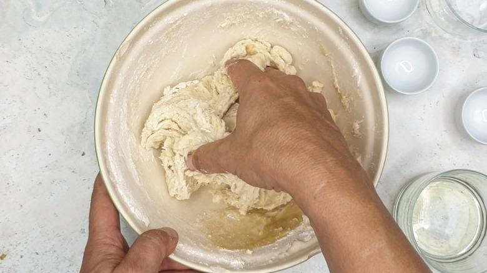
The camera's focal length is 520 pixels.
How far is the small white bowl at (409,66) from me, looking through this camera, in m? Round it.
0.56 m
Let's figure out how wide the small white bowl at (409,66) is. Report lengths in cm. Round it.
6 cm
